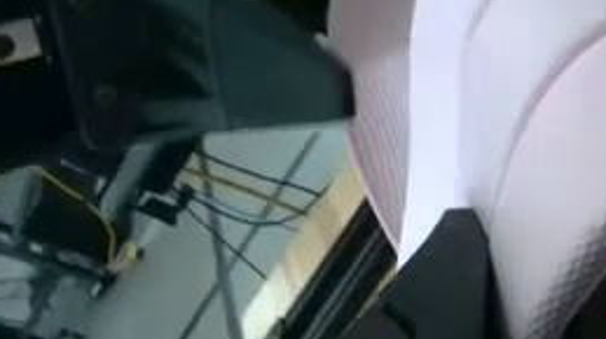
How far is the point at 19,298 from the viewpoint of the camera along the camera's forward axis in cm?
458.9

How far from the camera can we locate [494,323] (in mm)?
86

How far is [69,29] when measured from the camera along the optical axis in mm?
175

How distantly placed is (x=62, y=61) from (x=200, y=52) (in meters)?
0.036

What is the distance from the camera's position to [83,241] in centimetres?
454.5

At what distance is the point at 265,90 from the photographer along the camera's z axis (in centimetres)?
16.1

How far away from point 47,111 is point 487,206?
0.127 m

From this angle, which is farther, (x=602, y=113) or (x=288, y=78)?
(x=288, y=78)

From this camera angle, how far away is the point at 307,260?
795mm

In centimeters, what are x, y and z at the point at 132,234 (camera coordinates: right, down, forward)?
(-95.5, 36.7, 460.6)

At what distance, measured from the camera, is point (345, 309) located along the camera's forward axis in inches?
27.01

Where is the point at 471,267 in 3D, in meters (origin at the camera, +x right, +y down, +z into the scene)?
(0.019, 0.011, 0.084)

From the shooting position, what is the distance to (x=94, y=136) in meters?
0.189

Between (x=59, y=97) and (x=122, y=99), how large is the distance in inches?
0.67

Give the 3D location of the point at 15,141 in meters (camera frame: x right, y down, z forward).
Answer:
(-0.066, -0.007, 0.190)

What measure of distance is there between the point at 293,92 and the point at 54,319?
4784 mm

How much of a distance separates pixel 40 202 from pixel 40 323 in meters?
0.699

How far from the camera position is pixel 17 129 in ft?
0.620

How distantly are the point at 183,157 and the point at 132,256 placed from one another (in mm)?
3603
